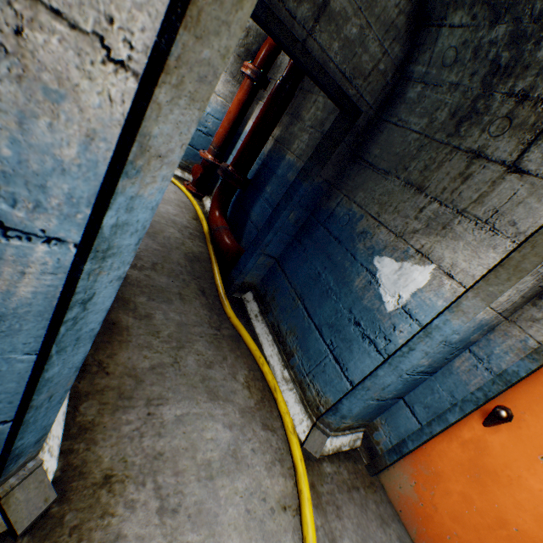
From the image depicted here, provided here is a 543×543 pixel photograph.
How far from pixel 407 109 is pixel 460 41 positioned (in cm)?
47

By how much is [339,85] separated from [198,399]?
255cm

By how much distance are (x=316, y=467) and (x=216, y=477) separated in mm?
821

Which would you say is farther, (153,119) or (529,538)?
(529,538)

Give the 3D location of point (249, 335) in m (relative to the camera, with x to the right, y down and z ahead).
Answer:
(-0.21, 0.63, 2.66)

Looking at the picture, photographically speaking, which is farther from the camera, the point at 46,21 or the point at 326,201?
the point at 326,201

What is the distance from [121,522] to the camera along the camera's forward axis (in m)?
1.20

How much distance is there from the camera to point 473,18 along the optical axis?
1671mm

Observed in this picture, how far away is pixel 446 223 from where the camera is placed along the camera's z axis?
1.76 metres

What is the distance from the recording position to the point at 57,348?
0.67m

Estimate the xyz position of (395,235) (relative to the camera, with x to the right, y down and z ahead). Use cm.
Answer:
(92, -27, 201)

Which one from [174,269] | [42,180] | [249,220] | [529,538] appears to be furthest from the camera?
[249,220]

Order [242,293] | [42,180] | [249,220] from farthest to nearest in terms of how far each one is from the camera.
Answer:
1. [249,220]
2. [242,293]
3. [42,180]

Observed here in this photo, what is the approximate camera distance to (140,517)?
125 centimetres

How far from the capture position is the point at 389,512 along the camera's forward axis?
6.80ft

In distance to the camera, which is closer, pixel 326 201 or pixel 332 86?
pixel 332 86

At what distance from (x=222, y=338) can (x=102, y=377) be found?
1.04 metres

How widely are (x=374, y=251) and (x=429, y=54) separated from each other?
4.85 feet

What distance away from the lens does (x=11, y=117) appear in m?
0.38

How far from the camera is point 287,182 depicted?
3.23m

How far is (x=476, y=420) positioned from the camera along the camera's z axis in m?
1.88

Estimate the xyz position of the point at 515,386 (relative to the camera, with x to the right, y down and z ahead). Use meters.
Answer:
(1.60, 0.75, 1.78)

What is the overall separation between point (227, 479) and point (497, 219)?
2173 mm
